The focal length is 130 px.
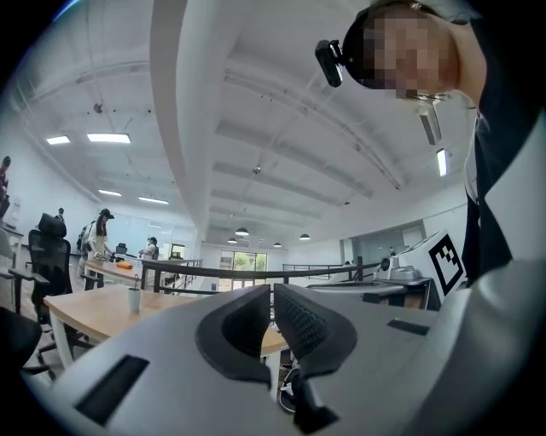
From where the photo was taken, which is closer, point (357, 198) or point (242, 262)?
point (357, 198)

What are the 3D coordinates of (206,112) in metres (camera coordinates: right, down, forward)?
(-0.996, -1.616, 1.516)

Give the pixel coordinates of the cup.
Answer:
[135, 299]

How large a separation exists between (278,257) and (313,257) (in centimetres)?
196.8

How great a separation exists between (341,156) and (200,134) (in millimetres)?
3218

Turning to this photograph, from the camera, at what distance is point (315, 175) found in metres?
3.931

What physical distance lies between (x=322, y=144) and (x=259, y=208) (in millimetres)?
3883

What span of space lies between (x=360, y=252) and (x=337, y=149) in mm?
5637

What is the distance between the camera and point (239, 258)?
625.2 cm

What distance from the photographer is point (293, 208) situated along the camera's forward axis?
6085 millimetres

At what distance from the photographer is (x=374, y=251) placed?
5.348 m

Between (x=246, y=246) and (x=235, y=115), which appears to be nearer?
(x=235, y=115)

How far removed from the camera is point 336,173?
3.563m

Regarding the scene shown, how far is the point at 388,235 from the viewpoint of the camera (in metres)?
4.892

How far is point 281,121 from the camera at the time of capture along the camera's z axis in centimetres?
221.3

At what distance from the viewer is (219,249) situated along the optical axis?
628.5 cm

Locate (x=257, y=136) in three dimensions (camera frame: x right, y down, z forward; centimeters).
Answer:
(-33.7, -184.0, 260.3)

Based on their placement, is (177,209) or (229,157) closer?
(229,157)
